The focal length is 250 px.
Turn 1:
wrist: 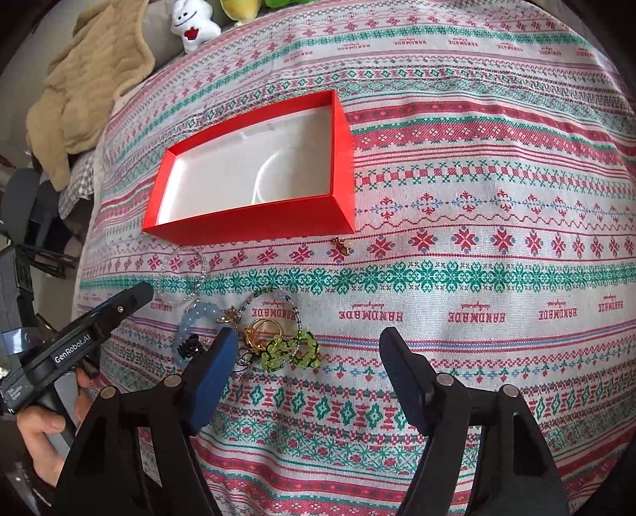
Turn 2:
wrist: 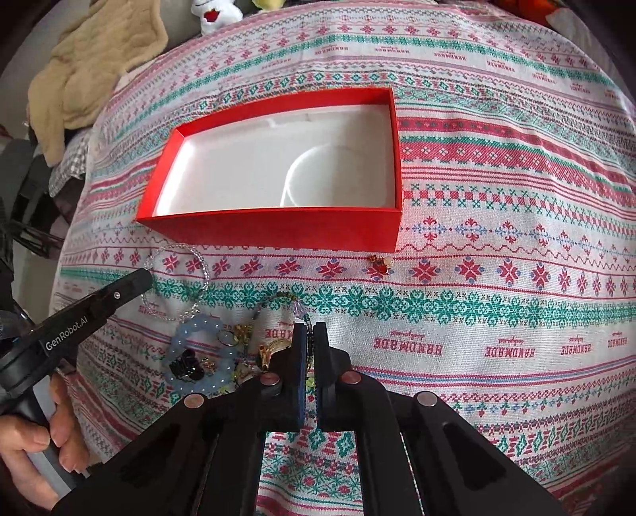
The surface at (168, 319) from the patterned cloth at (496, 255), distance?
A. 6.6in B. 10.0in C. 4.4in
B. 10.0in
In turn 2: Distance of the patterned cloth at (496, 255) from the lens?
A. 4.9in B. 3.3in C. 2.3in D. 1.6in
A. 4.9in
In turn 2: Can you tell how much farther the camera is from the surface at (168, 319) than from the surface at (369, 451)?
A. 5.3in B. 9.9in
A. 5.3in
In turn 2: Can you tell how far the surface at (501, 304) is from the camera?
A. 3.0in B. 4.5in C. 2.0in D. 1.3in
B. 4.5in
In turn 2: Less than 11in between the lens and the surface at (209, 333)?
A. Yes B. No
A. Yes
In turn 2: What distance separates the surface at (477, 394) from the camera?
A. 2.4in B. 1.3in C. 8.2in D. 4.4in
D. 4.4in
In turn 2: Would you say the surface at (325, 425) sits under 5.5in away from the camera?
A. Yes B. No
A. Yes
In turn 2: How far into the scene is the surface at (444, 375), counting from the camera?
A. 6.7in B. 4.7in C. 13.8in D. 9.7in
B. 4.7in
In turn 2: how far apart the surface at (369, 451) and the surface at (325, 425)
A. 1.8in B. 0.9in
B. 0.9in
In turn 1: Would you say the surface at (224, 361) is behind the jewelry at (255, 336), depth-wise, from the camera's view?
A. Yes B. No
B. No
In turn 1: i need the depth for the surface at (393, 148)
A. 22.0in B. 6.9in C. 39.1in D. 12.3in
B. 6.9in
